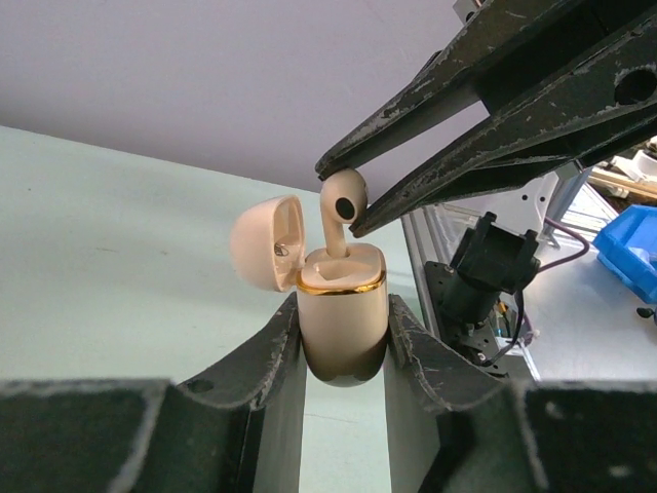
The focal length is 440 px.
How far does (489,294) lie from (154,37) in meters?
0.603

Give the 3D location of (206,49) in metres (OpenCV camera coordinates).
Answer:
(-0.184, -0.298, 0.680)

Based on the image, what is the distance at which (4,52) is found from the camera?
688 mm

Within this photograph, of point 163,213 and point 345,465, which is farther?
point 163,213

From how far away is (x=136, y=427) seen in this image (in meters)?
0.036

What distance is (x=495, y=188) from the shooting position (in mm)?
156

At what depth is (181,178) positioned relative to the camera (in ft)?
2.277

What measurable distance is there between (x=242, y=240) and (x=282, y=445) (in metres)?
0.046

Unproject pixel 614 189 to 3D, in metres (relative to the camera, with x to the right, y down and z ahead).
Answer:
(0.820, -0.163, 1.213)

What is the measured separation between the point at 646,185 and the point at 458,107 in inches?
54.35

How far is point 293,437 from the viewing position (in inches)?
3.75

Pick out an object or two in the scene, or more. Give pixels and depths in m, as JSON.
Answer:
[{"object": "charging case", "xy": [342, 344], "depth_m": 0.103}, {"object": "open lid", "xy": [266, 241], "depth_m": 0.103}]

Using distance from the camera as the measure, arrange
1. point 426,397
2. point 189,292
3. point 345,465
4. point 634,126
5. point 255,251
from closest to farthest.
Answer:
point 426,397
point 255,251
point 634,126
point 345,465
point 189,292

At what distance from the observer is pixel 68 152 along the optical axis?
681mm

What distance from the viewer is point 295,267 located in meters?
0.118

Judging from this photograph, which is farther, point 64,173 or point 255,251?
point 64,173

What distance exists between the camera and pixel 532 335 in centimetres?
56.4

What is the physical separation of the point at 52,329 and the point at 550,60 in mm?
460
